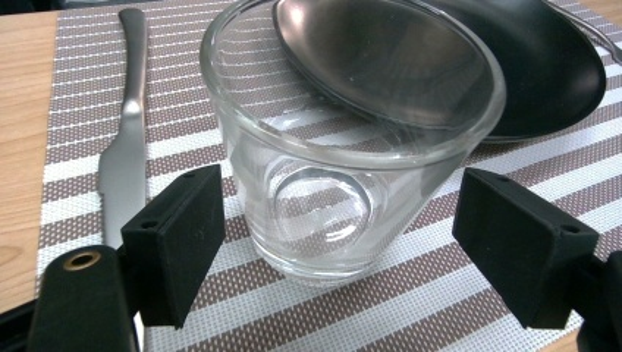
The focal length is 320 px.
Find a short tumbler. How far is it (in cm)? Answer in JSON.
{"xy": [339, 172], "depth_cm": 6.3}
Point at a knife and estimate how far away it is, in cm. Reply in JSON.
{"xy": [122, 187], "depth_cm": 14.5}
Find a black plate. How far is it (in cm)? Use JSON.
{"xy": [544, 53], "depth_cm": 21.6}
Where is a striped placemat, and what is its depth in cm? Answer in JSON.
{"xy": [424, 305], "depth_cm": 12.7}
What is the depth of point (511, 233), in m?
0.076
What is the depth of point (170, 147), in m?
0.165
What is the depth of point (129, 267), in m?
0.067
